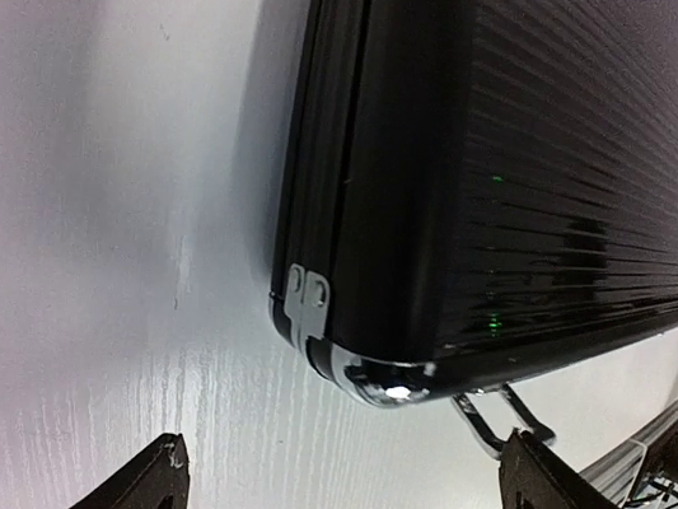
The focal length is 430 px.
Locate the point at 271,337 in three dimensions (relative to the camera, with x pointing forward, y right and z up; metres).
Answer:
(0.139, -0.022, -0.027)

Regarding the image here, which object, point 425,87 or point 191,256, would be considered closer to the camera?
point 425,87

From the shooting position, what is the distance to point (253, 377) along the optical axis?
13.8 cm

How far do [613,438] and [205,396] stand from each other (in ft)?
1.282

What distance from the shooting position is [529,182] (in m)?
0.098

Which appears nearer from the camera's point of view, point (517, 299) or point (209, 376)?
point (517, 299)

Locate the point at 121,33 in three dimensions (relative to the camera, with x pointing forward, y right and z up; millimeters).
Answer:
(99, -61, 60)

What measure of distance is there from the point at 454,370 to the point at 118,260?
0.093 m

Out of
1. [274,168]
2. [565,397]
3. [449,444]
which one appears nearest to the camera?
[274,168]

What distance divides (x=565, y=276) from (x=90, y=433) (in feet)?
0.494

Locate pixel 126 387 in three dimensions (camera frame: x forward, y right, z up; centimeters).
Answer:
(11.7, -6.5, -4.1)

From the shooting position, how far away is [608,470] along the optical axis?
33.7cm

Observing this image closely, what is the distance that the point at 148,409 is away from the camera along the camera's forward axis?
0.122 metres

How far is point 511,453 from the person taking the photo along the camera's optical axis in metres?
0.089

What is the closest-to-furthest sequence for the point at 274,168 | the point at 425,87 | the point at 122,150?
the point at 425,87, the point at 122,150, the point at 274,168

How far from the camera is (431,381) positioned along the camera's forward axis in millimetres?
87

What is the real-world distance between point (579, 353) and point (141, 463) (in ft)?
0.412

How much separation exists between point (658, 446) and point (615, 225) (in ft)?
1.573

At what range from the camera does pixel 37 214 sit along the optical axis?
3.83 inches

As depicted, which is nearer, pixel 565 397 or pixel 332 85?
pixel 332 85

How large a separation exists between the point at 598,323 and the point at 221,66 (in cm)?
14.5

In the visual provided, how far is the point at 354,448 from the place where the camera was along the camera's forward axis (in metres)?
0.166

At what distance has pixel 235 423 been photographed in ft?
0.452
